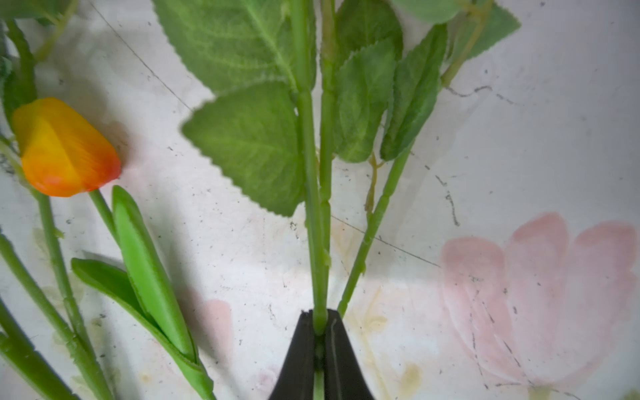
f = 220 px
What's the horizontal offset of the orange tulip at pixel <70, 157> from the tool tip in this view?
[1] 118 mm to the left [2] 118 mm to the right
[1]
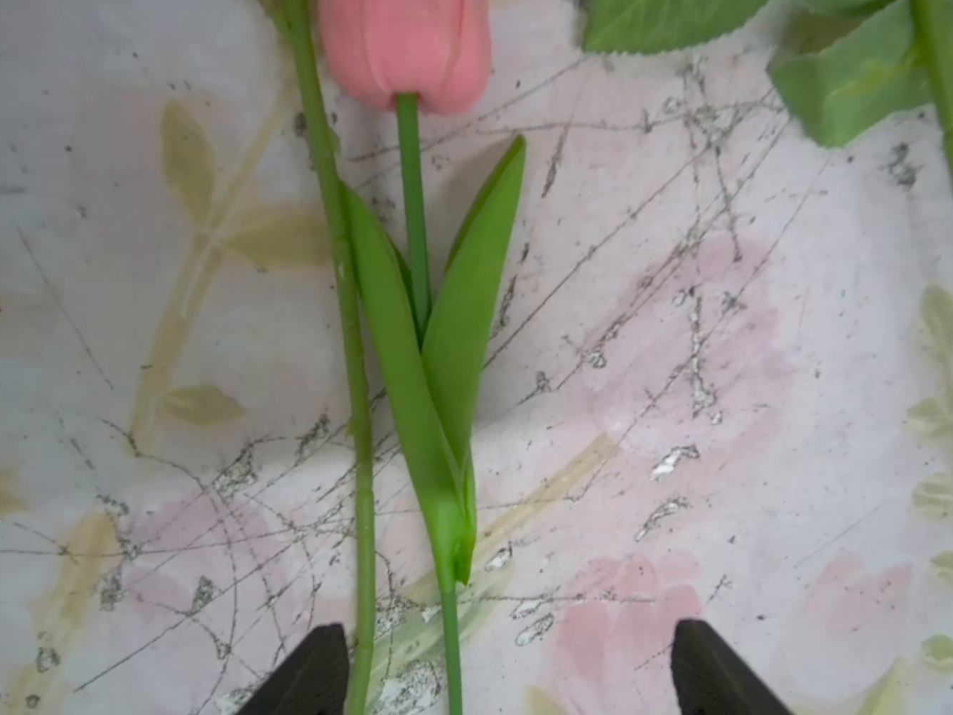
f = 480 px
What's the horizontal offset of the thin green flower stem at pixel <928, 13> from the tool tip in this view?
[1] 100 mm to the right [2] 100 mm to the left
[1]
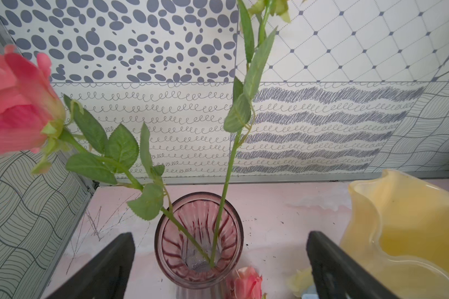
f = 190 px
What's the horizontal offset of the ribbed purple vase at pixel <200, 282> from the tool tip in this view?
18 mm to the left
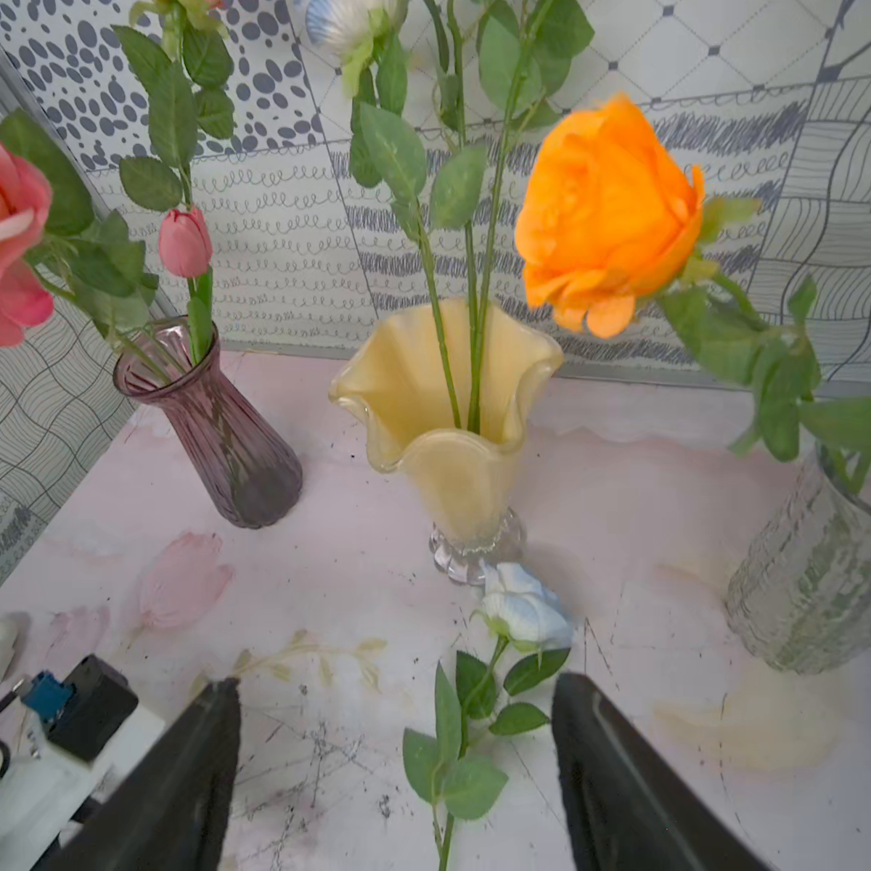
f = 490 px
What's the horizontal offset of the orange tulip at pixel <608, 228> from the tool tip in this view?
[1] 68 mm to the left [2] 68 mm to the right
[2]
